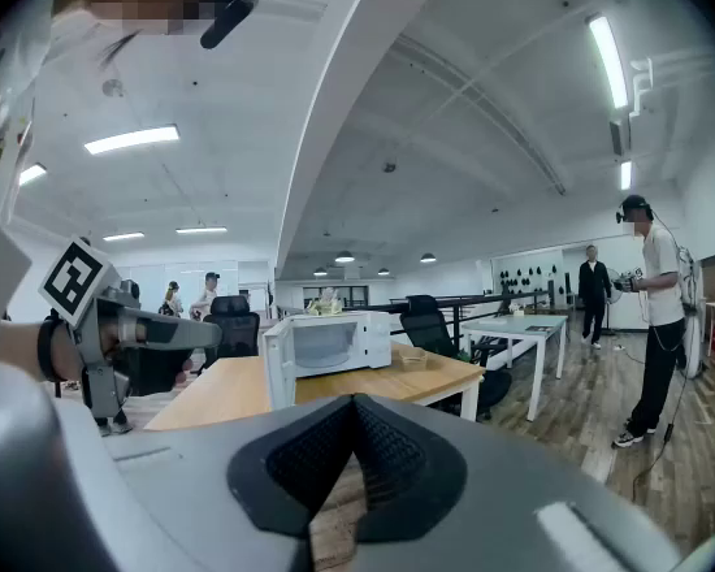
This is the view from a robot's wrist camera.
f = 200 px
Query: Give the pixel coordinates of the microwave.
Result: (330,339)
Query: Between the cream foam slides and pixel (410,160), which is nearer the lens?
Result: not found
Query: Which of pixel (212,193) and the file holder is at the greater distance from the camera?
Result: no file holder visible
